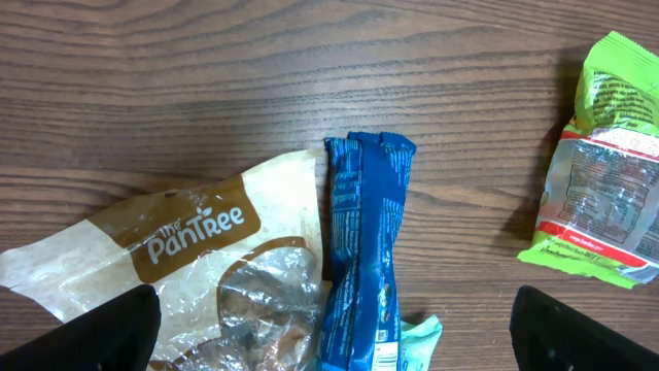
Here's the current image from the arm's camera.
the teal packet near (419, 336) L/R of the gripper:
right
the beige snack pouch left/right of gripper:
left
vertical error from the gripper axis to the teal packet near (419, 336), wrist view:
12.6 centimeters down
